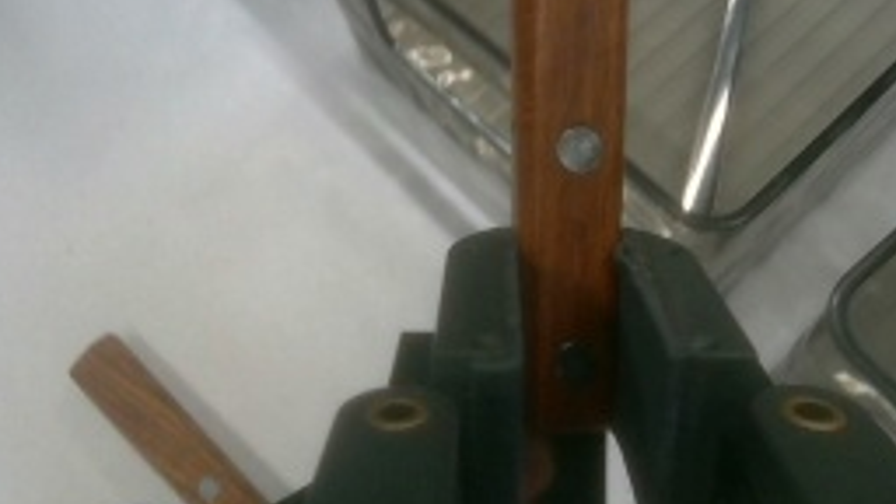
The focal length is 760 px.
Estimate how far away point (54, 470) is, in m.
0.22
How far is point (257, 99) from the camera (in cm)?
26.2
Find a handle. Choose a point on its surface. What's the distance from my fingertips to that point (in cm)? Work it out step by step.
Where the fingertips would meet: pixel (556, 282), depth: about 11.2 cm
Handle: pixel (113, 376), depth: about 21.7 cm
Forward = object depth - fingertip depth = 21.7 - 11.2 = 10.5 cm
Right of the fingertips: about -11.8 cm
Down from the fingertips: about 3.3 cm
Straight-line distance = sqrt(forward^2 + right^2 + down^2) = sqrt(10.5^2 + (-11.8)^2 + 3.3^2) = 16.1 cm
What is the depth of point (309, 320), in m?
0.23
